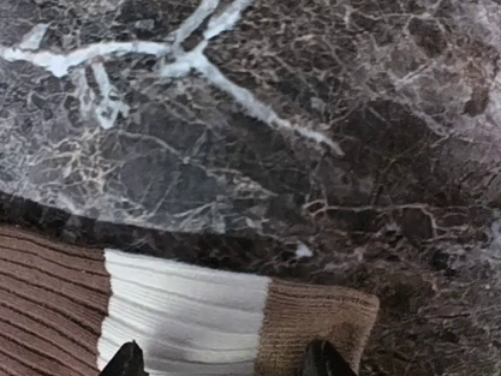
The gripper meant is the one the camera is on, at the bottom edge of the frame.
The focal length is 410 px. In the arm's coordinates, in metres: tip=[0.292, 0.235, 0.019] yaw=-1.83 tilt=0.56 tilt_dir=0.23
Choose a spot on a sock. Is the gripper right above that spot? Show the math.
Sock: at (21, 315)
Spot straight below the gripper: (235, 349)
Offset right in the image ~ -0.076 m
Offset up in the image ~ -0.002 m
Image right, in the arm's axes = (cos(yaw), sin(yaw)) = (cos(-1.83), sin(-1.83)) = (-0.256, -0.967)
Image up, in the arm's axes = (-sin(yaw), cos(yaw)) = (0.967, -0.256)
Move = offset right * image right + offset up * image up = -0.076 * (-0.256, -0.967) + (-0.002) * (0.967, -0.256) = (0.018, 0.074) m
New position = tip + move = (0.292, 0.235) + (0.018, 0.074) = (0.310, 0.309) m
Distance to move = sqrt(0.018**2 + 0.074**2) = 0.076 m
Lined up (within 0.02 m)? 0.076 >= 0.02, so no
